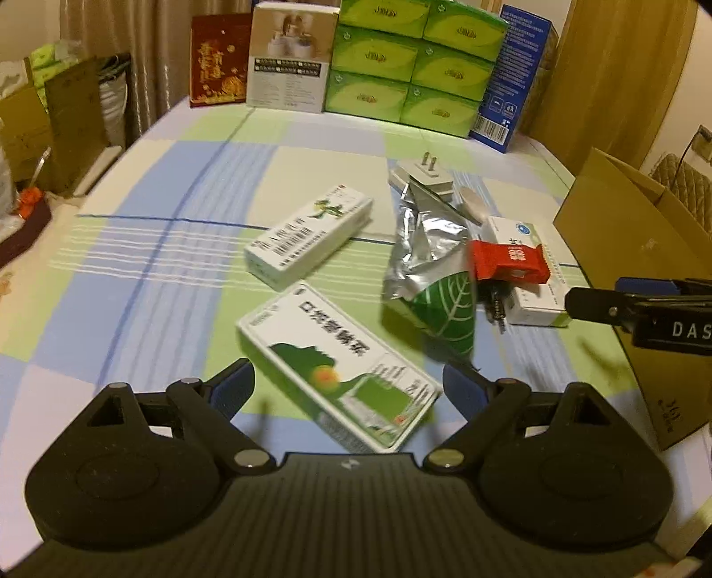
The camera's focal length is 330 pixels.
Operator: How far should the jaws open to grab the small white-green carton @ column 357, row 388? No need to be exact. Spell it out.
Robot: Two inches.
Operator: How wide is the white carton @ column 293, row 247, for grasping purposes? No need to be exact. Spell it out.
Robot: Two inches.
Operator: Need depth of the white carton @ column 293, row 247 from the camera. No need to be exact. Spell it out.
Robot: Ten inches.
